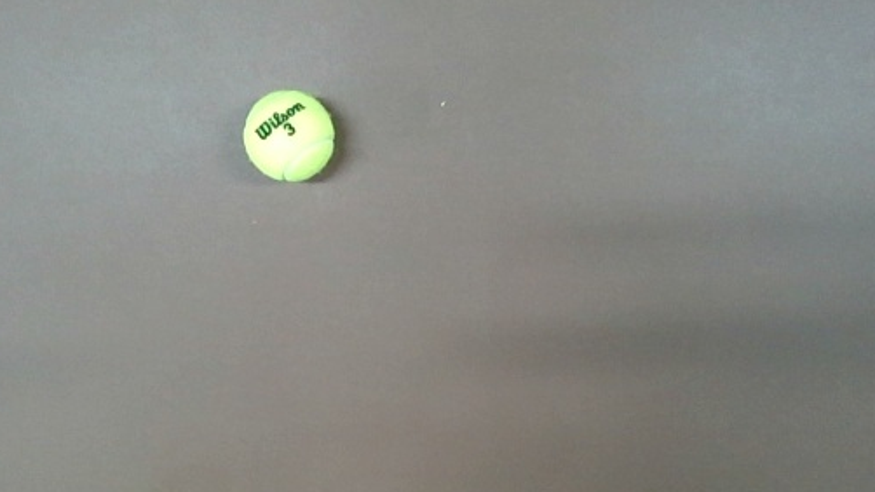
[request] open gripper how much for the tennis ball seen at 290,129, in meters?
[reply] 0.066
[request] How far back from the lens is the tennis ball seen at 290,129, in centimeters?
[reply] 49.3
